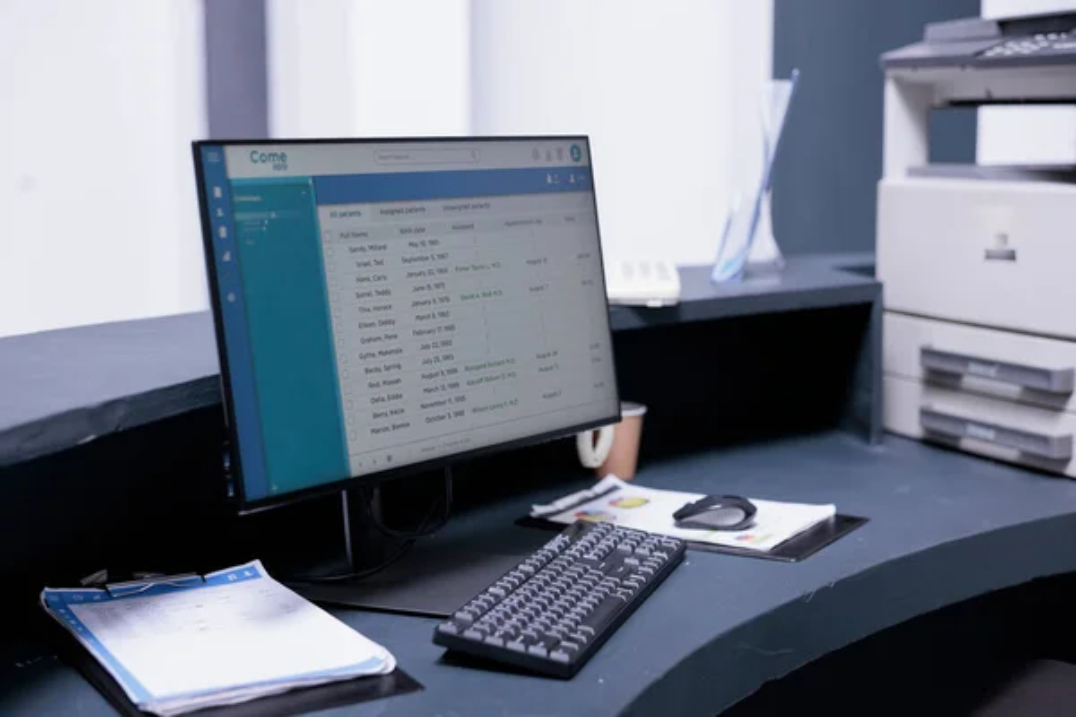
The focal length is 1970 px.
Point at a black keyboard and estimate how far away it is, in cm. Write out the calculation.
Pixel: (564, 599)
Opposite edges: (452, 649), (680, 540)
Apparent size = sqrt((680 - 452)^2 + (649 - 540)^2) = 253 px
Actual size ≈ 24.9 cm
Distance from the camera = focal length * actual size / apparent size = 1970 * 24.9 / 253 = 193.9 cm
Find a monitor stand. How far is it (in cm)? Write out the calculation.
Pixel: (415, 570)
Opposite edges: (286, 581), (547, 540)
Apparent size = sqrt((547 - 286)^2 + (581 - 540)^2) = 264 px
Actual size ≈ 28.2 cm
Distance from the camera = focal length * actual size / apparent size = 1970 * 28.2 / 264 = 210.4 cm
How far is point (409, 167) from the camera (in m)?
2.056
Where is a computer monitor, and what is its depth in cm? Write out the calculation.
Pixel: (402, 305)
Opposite edges: (219, 327), (603, 276)
Apparent size = sqrt((603 - 219)^2 + (327 - 276)^2) = 387 px
Actual size ≈ 39.8 cm
Distance from the camera = focal length * actual size / apparent size = 1970 * 39.8 / 387 = 202.6 cm
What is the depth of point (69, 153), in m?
3.123
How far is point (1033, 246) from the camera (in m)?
2.478
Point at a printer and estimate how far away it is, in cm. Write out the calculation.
Pixel: (978, 250)
Opposite edges: (974, 20), (985, 454)
Apparent size = sqrt((985 - 974)^2 + (454 - 20)^2) = 434 px
Actual size ≈ 56.6 cm
Distance from the camera = focal length * actual size / apparent size = 1970 * 56.6 / 434 = 256.9 cm
